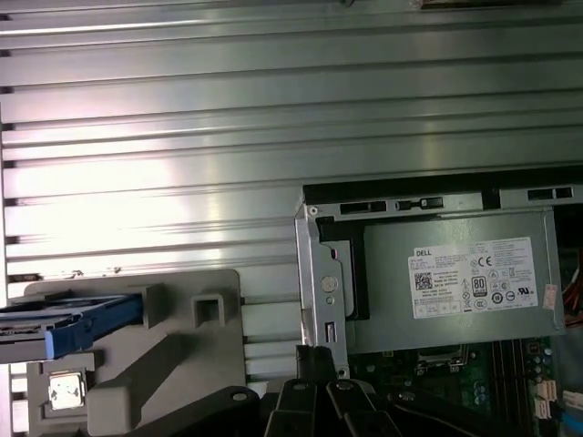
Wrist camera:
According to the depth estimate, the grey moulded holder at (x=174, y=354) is 34 centimetres from the camera.
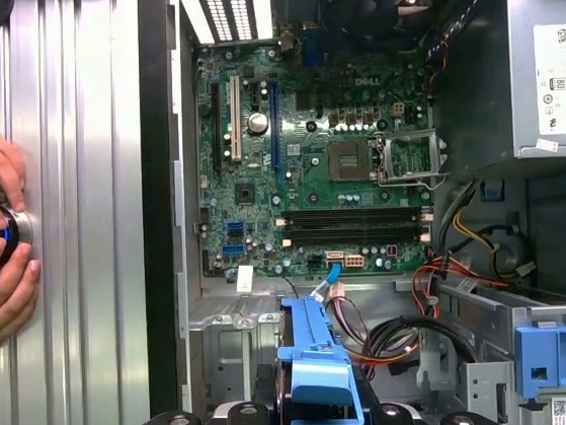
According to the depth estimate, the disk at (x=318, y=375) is 12 centimetres from the camera.
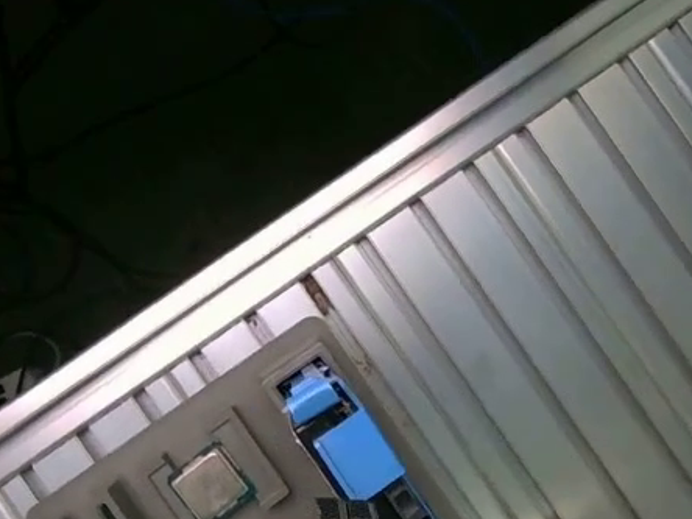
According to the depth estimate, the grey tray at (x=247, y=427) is 34 centimetres from the camera.
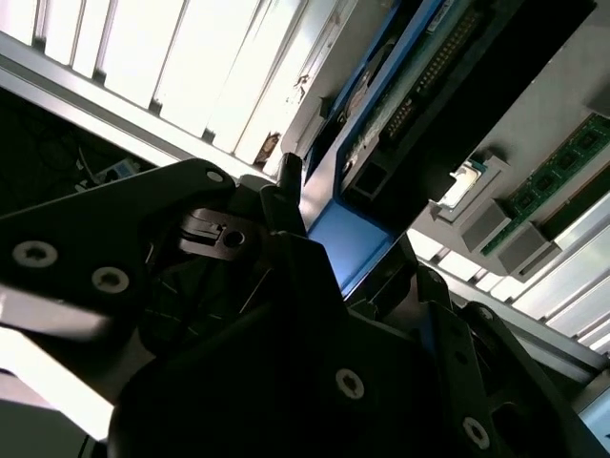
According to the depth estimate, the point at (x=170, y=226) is 10 centimetres from the camera.
